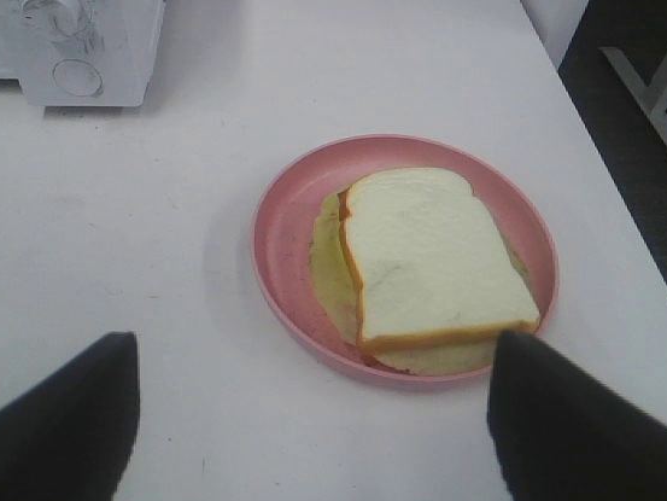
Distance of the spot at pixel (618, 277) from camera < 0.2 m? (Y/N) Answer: N.
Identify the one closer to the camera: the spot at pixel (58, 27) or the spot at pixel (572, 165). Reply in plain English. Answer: The spot at pixel (58, 27) is in front.
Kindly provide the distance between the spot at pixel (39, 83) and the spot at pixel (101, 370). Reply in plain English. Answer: Roughly 0.448 m.
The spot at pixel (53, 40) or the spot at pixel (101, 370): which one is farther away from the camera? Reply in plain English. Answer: I think the spot at pixel (53, 40).
